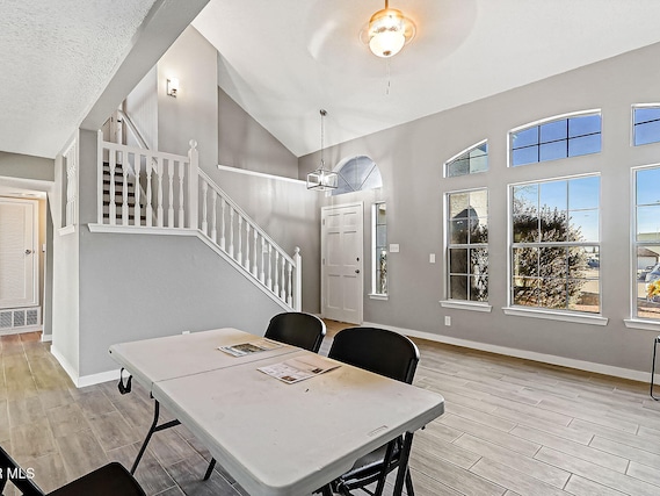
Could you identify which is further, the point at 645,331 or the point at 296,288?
the point at 296,288

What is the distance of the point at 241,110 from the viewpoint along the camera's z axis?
22.2 feet

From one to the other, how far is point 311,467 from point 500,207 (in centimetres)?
442

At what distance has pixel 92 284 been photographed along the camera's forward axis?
3.44 m

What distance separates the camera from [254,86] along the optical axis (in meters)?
6.05

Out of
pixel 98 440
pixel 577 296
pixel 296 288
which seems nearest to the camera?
pixel 98 440

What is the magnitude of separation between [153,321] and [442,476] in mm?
3104

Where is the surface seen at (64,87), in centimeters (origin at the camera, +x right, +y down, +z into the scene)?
(-204, -123, 274)

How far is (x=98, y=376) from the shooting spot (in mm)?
3489

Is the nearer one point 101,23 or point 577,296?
point 101,23

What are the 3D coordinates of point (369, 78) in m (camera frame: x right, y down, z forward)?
(0.53, -2.30, 4.92)

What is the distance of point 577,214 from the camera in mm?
4112

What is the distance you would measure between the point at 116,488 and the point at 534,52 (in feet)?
16.2

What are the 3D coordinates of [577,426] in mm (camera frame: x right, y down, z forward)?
(1805, 1305, 2668)

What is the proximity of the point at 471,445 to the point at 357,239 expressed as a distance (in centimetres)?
409

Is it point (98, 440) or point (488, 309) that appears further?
point (488, 309)

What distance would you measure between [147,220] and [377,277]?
363 centimetres

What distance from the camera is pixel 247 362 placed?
172 centimetres

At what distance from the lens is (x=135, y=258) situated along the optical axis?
369cm

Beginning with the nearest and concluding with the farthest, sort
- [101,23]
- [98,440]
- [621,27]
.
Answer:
1. [101,23]
2. [98,440]
3. [621,27]

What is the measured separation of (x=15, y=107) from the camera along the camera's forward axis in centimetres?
306

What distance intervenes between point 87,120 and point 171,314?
6.75ft

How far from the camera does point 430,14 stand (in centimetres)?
381
